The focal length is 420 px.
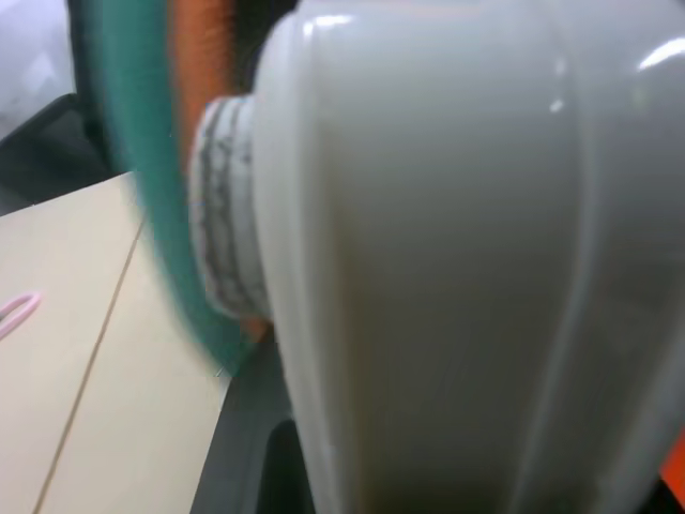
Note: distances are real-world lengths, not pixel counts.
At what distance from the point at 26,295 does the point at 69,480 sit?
25.5 centimetres

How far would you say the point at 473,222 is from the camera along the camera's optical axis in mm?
44

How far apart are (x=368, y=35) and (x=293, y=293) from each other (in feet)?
0.096

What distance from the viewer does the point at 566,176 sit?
0.043m

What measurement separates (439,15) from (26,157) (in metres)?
0.953

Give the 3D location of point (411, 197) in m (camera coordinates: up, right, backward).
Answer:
(0.006, 0.007, -0.043)

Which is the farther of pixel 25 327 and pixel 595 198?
pixel 25 327

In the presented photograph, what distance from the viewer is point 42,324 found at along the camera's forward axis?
15.16 inches

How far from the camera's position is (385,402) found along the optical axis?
51 mm

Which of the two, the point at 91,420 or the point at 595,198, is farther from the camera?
the point at 91,420

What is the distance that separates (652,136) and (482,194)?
18mm

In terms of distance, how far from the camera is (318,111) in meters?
0.043

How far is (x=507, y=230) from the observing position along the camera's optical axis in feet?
0.145

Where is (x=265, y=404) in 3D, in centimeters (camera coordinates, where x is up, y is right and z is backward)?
(-2.0, -1.0, -5.8)

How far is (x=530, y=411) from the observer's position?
52 mm

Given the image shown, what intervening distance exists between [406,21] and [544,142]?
0.020m

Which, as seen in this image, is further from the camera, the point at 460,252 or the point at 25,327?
the point at 25,327

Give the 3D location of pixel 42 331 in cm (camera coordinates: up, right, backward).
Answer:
(-6.6, -27.2, -37.8)

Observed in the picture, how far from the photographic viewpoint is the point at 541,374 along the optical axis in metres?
0.050

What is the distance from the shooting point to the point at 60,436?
0.284 m

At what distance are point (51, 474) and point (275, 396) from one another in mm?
293
